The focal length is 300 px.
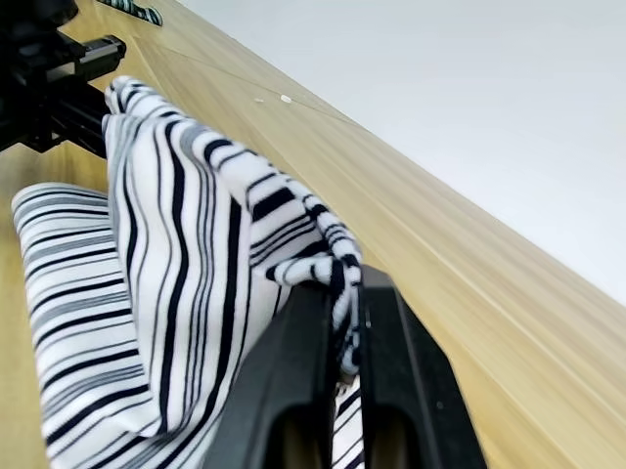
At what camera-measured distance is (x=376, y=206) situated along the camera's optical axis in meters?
0.430

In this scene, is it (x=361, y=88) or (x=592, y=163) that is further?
(x=361, y=88)

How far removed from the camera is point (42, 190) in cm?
19.0

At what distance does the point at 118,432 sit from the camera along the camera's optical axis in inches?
4.98

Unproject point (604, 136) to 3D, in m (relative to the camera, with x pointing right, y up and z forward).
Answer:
(0.452, 0.184, 0.463)

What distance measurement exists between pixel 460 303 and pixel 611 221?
0.367m

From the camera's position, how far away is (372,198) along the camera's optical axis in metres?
0.449

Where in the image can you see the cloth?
(226, 244)

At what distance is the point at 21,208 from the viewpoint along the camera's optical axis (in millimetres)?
183

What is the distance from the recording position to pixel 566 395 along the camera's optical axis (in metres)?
0.273

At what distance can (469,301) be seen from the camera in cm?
33.3

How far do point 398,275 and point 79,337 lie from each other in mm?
268

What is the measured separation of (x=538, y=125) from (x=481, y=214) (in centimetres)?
18.5

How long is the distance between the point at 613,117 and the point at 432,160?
0.942ft

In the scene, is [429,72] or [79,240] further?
[429,72]

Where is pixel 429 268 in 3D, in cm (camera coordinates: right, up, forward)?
(13.2, -2.0, 35.6)

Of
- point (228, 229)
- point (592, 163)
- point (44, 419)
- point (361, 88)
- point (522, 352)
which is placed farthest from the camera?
point (361, 88)

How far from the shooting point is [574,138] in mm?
488
